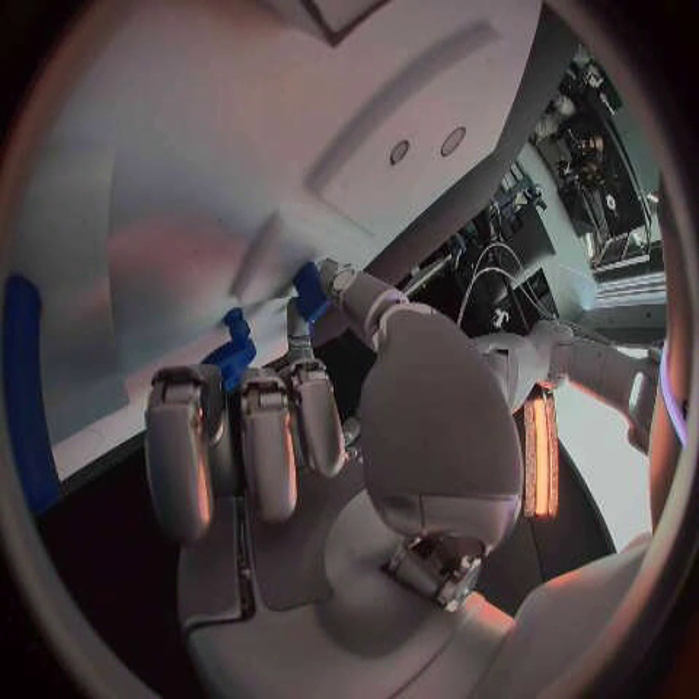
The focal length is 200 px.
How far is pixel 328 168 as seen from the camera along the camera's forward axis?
0.236 ft

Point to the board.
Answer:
[220, 147]

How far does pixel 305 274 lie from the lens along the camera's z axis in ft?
0.406

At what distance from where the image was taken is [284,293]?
0.463 ft
